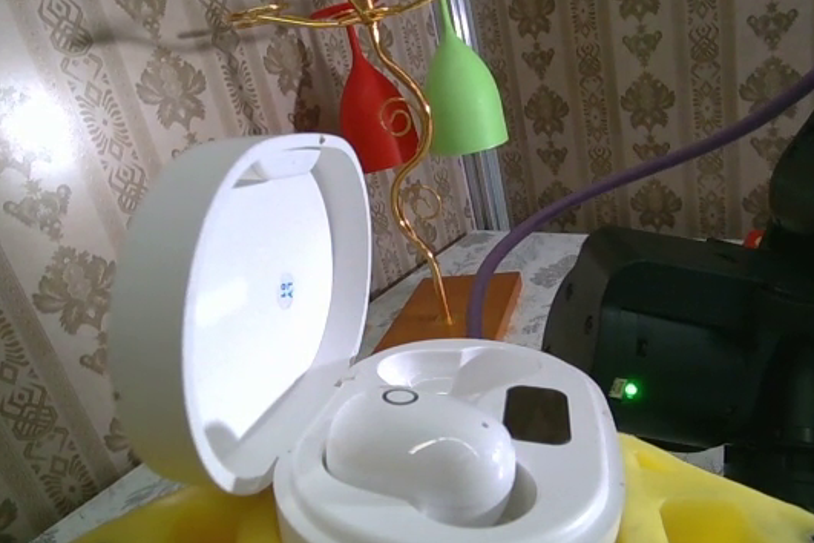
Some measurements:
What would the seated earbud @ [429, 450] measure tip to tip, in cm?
2.2 centimetres
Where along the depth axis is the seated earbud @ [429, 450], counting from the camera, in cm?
6.1 centimetres
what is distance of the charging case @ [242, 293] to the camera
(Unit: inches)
3.1 inches
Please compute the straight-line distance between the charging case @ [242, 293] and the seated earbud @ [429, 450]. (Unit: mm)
33 millimetres
